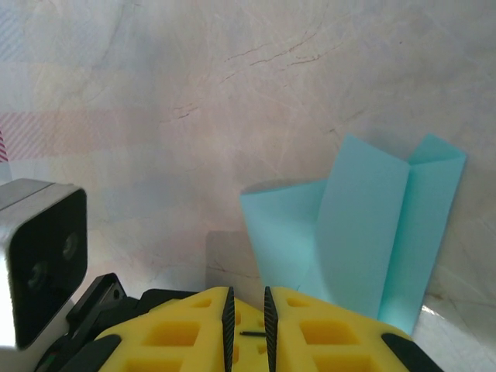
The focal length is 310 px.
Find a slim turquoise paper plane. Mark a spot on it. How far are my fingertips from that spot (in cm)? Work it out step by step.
Where the fingertips would meet: pixel (249, 301), depth ≈ 9.3 cm
Slim turquoise paper plane: pixel (352, 239), depth ≈ 10.2 cm
Ahead = object depth - fingertip depth = 10.2 - 9.3 = 0.9 cm
Right of the fingertips ≈ 3.5 cm
Down from the fingertips ≈ -1.7 cm
Straight-line distance = sqrt(ahead^2 + right^2 + down^2) = sqrt(0.9^2 + 3.5^2 + (-1.7)^2) = 4.0 cm
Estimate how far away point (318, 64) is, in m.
0.10
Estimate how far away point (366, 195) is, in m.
0.10
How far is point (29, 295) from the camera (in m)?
0.09
